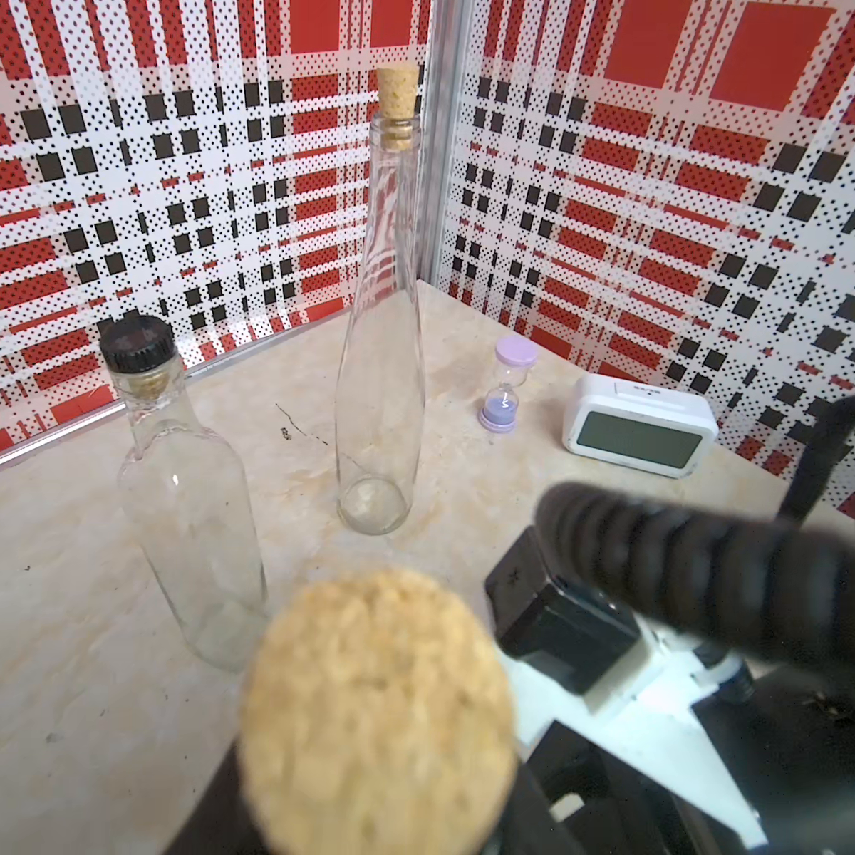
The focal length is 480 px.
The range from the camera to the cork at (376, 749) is 6 cm.
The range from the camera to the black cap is 20 cm.
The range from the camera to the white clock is 49 cm.
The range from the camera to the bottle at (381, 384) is 35 cm.
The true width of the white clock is 8 cm.
